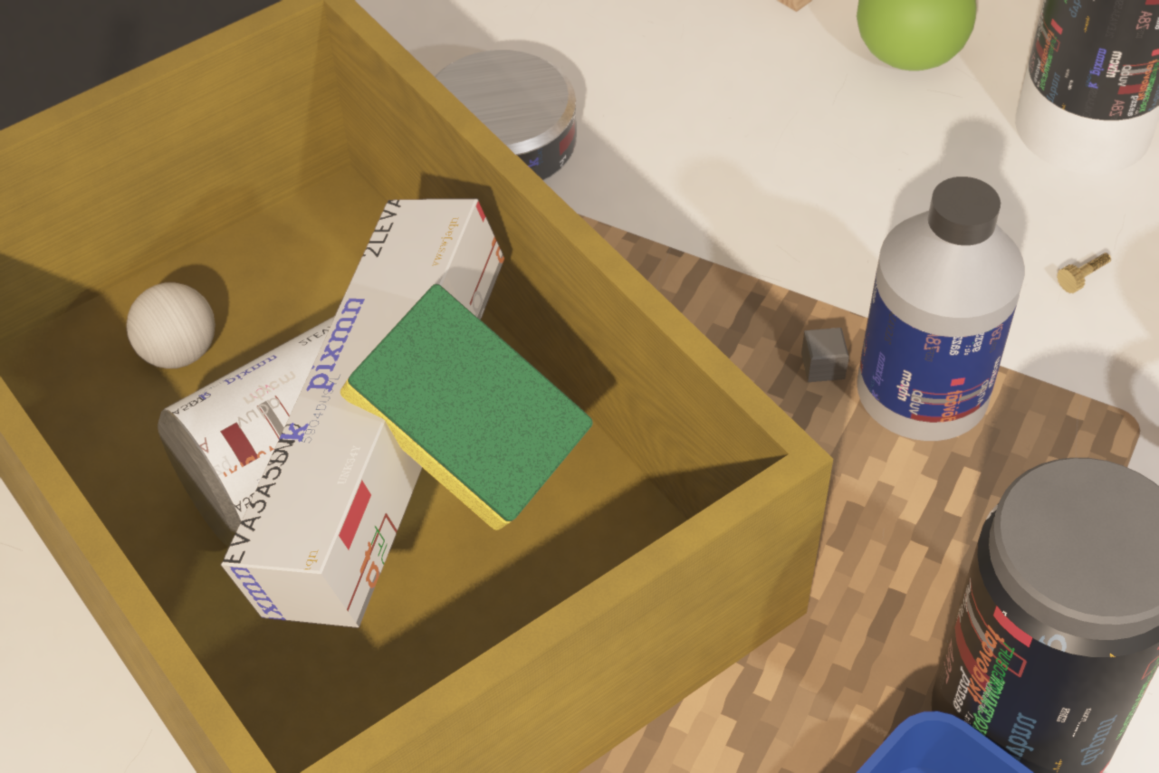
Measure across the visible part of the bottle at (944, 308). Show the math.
Physical size ≈ 6.4 cm
Endpoints: (873, 289), (1010, 326)
Size in the image = √((1010 − 873)² + (326 − 289)²) = 142 px
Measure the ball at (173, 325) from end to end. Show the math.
Physical size ≈ 4.2 cm
Endpoints: (127, 325), (214, 325)
Size in the image = 214 − 127 = 87 px
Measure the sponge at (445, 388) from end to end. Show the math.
Physical size ≈ 8.8 cm
Endpoints: (386, 336), (548, 478)
Size in the image = √((548 − 386)² + (478 − 336)²) = 215 px
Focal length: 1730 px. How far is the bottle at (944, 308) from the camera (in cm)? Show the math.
Depth = focal length × physical size ÷ size in the image = 1730 × 6.4 ÷ 142 = 78.0 cm
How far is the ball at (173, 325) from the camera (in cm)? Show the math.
Depth = focal length × physical size ÷ size in the image = 1730 × 4.2 ÷ 87 = 83.5 cm
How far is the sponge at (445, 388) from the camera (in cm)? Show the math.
Depth = focal length × physical size ÷ size in the image = 1730 × 8.8 ÷ 215 = 70.8 cm
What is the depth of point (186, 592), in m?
0.80
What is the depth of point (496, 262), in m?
0.80
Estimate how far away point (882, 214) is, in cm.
94.0
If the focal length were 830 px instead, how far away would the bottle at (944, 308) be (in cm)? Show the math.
Depth = focal length × physical size ÷ size in the image = 830 × 6.4 ÷ 142 = 37.4 cm
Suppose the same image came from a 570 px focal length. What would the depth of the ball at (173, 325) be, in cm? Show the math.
Depth = focal length × physical size ÷ size in the image = 570 × 4.2 ÷ 87 = 27.5 cm
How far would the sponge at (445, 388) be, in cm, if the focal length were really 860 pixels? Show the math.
Depth = focal length × physical size ÷ size in the image = 860 × 8.8 ÷ 215 = 35.2 cm
